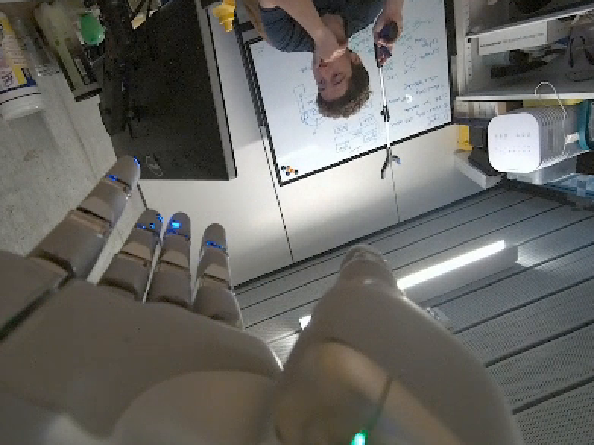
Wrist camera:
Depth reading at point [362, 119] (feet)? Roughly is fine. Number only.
7
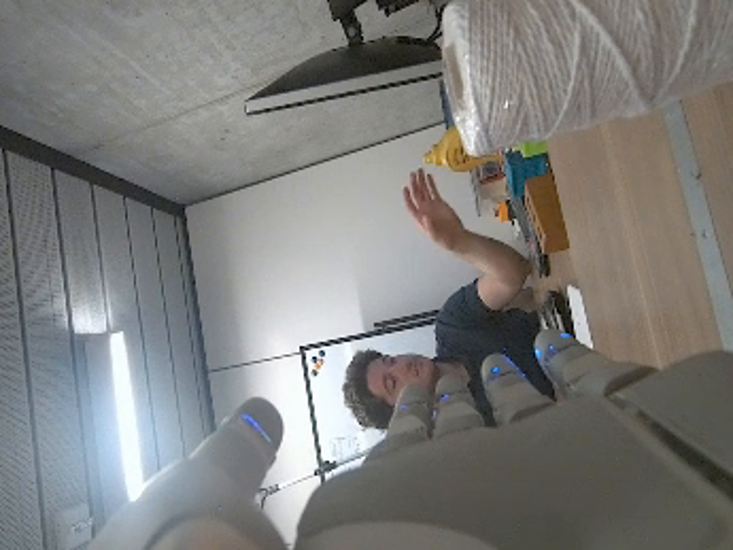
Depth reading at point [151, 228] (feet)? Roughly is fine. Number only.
8
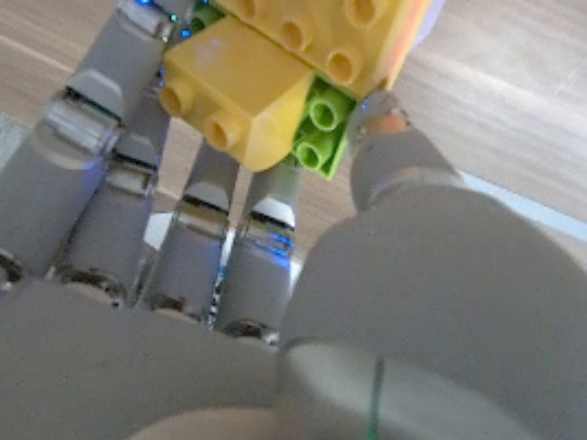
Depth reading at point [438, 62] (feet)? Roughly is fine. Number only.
1
